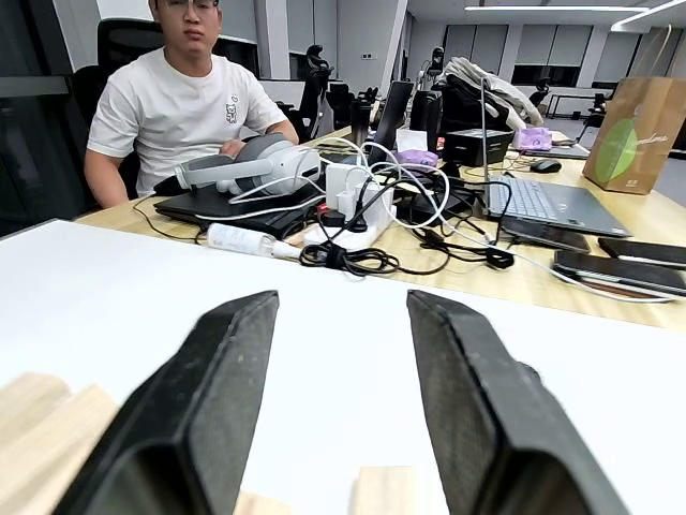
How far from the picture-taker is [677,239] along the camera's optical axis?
591 millimetres

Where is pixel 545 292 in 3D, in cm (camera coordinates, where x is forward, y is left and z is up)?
(43.3, -27.0, -2.1)

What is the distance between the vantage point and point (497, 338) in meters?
0.066

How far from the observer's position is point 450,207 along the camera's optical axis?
0.657 meters

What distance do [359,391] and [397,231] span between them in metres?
0.380

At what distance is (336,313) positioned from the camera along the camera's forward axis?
0.367 metres

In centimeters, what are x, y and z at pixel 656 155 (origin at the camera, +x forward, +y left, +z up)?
(82.7, -80.9, 31.3)

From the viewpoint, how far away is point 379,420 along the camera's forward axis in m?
0.253

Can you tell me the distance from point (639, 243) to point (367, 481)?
0.627 metres

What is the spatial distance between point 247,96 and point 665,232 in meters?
1.238

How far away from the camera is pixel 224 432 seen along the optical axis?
6.2cm

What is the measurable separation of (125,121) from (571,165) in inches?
59.09

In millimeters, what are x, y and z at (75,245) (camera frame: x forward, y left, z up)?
(494, 404, 48)

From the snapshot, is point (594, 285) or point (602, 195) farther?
point (602, 195)

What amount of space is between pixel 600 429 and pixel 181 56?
1.274 metres

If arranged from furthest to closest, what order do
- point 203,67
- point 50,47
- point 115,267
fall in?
point 50,47 → point 203,67 → point 115,267

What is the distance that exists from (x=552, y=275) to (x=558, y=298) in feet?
0.217

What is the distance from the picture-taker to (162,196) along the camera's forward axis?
72.3cm

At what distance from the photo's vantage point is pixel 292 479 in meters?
0.214

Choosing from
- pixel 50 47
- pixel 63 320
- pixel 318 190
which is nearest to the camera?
pixel 63 320

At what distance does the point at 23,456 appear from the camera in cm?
19.8

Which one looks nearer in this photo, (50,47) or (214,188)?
(214,188)

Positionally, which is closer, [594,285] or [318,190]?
[594,285]
